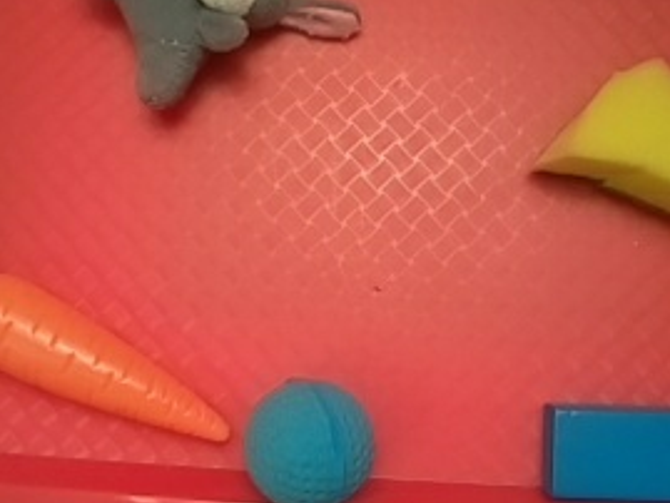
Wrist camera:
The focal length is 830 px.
The estimated depth of the spot at pixel <496, 275> from the camera is 11.2 inches.
The carrot at <56, 349> has a depth from the camera of 10.4 inches.
Straight-line distance, the yellow sponge wedge at <651, 148> to the spot at pixel <489, 422>: 4.1 inches.
Taking depth into account, the blue block at <641, 456> and the carrot at <56, 349> are 7.7 inches apart.
The Euclidean distance from the spot at pixel <496, 275> to the spot at pixel <516, 486> measures 2.9 inches.
From the lens, the blue block at <641, 456> is about 10.5 inches away.
The blue ball at <310, 446> lies at roughly 9.7 inches from the camera.
